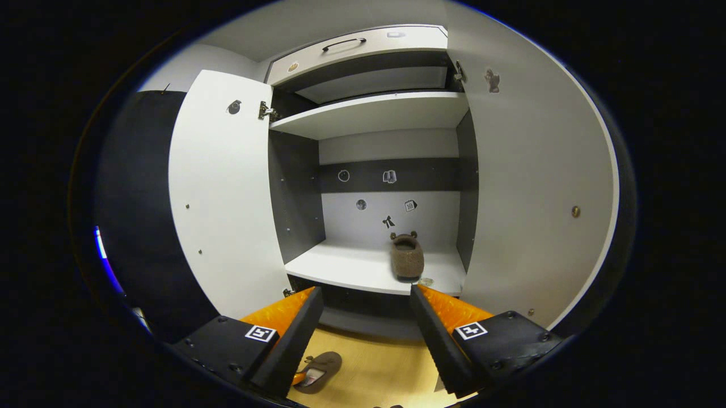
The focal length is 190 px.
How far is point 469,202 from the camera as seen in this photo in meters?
0.42

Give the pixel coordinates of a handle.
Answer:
(343, 42)

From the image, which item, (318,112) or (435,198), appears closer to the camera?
(318,112)

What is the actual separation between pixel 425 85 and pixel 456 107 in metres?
0.28

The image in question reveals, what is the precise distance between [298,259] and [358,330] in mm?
308

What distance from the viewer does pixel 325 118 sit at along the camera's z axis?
41.2 centimetres

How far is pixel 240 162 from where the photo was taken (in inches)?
12.98

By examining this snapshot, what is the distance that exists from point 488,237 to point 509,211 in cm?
8.0

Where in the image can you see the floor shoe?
(319, 371)

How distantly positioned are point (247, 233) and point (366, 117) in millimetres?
446

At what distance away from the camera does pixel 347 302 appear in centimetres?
55.4

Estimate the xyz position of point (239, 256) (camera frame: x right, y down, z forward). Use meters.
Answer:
(-0.284, 0.123, 0.324)

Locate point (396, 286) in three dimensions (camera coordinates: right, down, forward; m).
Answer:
(0.072, 0.202, 0.375)

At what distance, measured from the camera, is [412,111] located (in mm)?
381

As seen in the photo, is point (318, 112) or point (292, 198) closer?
point (318, 112)

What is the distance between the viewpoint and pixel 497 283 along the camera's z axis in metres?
0.17

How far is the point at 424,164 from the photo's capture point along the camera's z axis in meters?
0.54

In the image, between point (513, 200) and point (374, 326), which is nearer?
point (513, 200)

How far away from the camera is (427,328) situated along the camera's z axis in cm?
8.7
